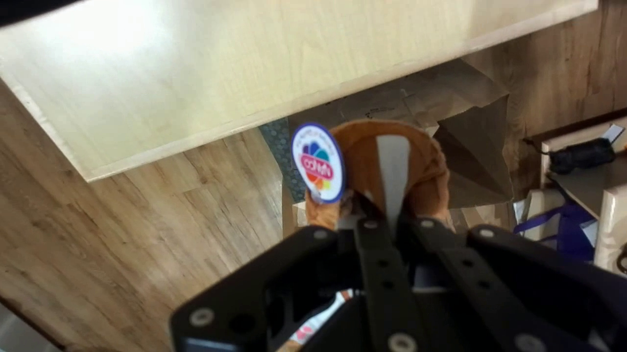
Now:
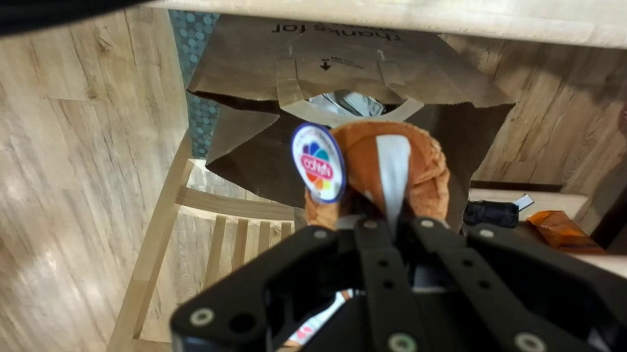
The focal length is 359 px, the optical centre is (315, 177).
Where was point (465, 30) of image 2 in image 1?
[453, 57]
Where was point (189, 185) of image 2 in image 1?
[299, 224]
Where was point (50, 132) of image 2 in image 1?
[184, 219]
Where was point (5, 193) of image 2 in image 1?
[167, 275]
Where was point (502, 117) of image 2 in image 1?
[505, 105]
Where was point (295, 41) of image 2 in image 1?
[342, 106]
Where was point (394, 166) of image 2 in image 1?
moved
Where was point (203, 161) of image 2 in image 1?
[303, 203]
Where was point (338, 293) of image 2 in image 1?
moved
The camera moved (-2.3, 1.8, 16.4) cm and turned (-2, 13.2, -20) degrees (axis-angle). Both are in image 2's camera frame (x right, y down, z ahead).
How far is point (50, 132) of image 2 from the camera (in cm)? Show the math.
In image 1: (184, 219)
Lens distortion: small
With the camera's turn undone = (184, 219) rotated by (2, -13.2, 20) degrees = (76, 142)
Shift in x = 76 - 50 = 26 px
Pixels from centre = 76 - 315 = -239 px
Depth = (focal length * move right - pixels from centre * move ahead) / shift = (359 * (-2.3) - (-239) * 16.4) / 26 = (-825.7 - (-3919.6)) / 26 = 3093.9 / 26 = 119.0 cm
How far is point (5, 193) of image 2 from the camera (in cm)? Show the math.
In image 1: (167, 275)
Lens distortion: small
With the camera's turn undone = (167, 275) rotated by (2, -13.2, 20) degrees = (33, 195)
Shift in x = 33 - 5 = 28 px
Pixels from centre = 33 - 315 = -282 px
Depth = (focal length * move right - pixels from centre * move ahead) / shift = (359 * (-2.3) - (-282) * 16.4) / 28 = (-825.7 - (-4624.8)) / 28 = 3799.1 / 28 = 135.7 cm
